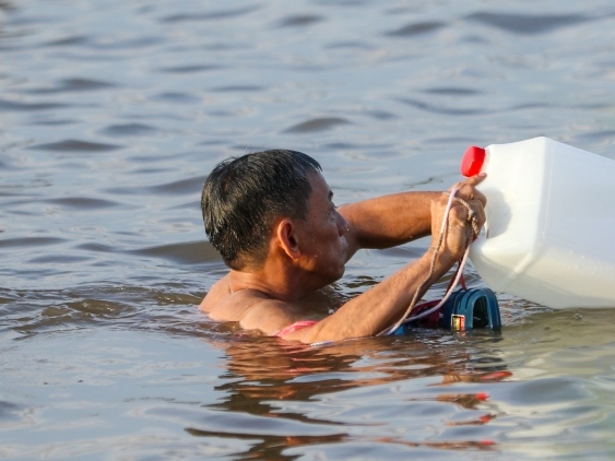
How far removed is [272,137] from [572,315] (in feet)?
17.3

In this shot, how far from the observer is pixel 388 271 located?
12770mm

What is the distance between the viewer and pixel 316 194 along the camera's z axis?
10814 millimetres

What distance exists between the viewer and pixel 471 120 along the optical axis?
1598 cm

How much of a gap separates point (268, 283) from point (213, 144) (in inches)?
183

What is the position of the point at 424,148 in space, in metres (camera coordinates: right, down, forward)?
(0.55, -0.39, 15.27)

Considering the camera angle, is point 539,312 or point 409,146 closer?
point 539,312

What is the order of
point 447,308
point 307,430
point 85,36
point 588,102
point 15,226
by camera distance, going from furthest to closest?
point 85,36
point 588,102
point 15,226
point 447,308
point 307,430

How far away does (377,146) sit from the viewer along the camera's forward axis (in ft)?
50.6

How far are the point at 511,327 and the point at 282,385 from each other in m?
1.24

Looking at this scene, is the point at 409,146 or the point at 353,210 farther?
the point at 409,146

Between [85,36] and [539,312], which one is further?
[85,36]

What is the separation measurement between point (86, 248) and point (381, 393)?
155 inches

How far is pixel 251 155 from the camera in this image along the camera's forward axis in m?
10.9

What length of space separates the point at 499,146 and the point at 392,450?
183cm

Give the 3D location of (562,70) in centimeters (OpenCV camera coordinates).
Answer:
(138, -87, 1745)

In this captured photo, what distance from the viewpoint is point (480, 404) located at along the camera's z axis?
9.13 meters

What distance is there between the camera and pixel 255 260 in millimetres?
11048

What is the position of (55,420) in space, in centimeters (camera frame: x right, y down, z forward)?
(-74, 55, 943)

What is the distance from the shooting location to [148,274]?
41.7 feet

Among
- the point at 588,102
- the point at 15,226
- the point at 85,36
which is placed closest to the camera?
the point at 15,226

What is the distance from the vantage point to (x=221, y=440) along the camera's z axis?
351 inches

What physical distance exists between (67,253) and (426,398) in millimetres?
4023
